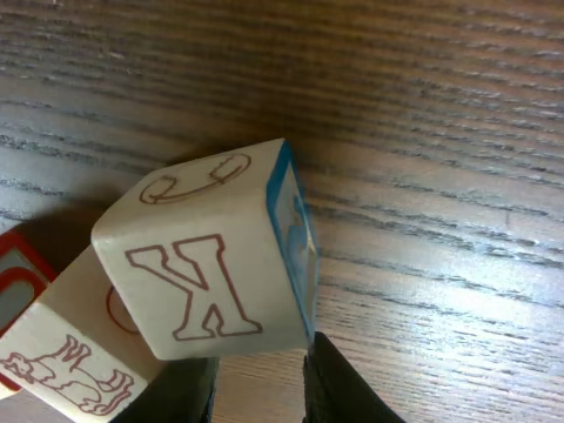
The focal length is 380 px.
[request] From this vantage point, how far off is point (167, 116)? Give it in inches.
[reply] 3.1 inches
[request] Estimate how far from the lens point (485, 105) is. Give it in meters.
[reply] 0.072 meters
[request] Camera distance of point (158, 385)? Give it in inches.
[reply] 2.5 inches
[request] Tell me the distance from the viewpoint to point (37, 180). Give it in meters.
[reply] 0.090 meters
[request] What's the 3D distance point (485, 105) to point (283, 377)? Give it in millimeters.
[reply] 88 millimeters
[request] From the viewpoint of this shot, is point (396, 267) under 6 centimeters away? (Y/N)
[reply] N
